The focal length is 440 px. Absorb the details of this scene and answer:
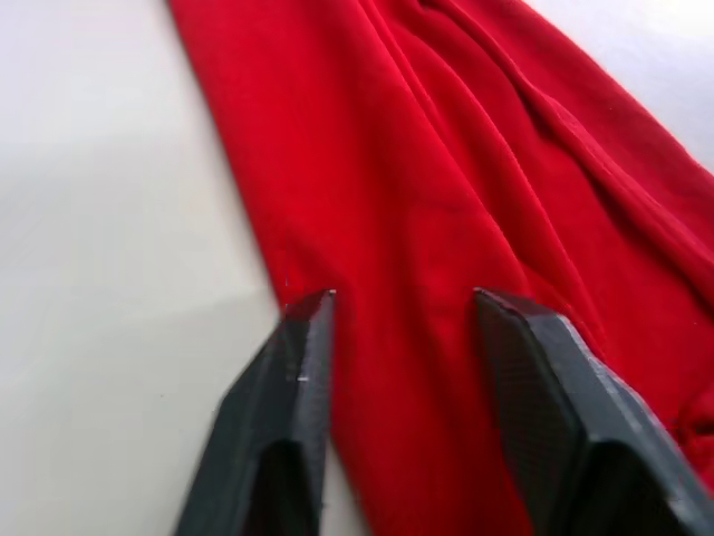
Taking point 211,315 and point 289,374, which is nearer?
point 289,374

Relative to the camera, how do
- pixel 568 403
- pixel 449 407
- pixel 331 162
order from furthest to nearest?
pixel 331 162, pixel 449 407, pixel 568 403

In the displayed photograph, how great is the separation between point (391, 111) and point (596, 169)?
0.062 metres

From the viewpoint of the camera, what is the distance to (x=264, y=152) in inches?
4.87

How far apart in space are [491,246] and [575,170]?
1.81 inches

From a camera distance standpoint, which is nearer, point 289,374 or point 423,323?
point 289,374

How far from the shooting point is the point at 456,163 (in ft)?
0.392

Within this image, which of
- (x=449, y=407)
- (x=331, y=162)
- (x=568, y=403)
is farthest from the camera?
(x=331, y=162)

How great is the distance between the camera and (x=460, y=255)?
106 mm

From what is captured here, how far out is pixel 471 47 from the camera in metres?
0.153

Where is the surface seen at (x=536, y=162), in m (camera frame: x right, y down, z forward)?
(0.054, -0.031, 0.130)

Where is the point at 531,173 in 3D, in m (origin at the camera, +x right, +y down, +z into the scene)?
(0.051, -0.027, 0.128)

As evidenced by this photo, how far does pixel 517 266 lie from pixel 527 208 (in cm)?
1.9

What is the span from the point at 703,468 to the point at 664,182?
84 mm

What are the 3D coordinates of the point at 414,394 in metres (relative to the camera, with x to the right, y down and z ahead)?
(0.012, 0.027, 0.092)

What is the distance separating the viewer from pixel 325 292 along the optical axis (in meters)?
0.087

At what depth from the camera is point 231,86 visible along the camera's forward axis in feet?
0.448

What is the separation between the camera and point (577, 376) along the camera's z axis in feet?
0.204

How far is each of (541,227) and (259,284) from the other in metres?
0.074

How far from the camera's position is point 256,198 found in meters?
0.116

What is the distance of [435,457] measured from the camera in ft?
0.282

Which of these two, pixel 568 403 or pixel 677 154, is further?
pixel 677 154

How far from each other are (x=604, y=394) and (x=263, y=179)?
0.304ft
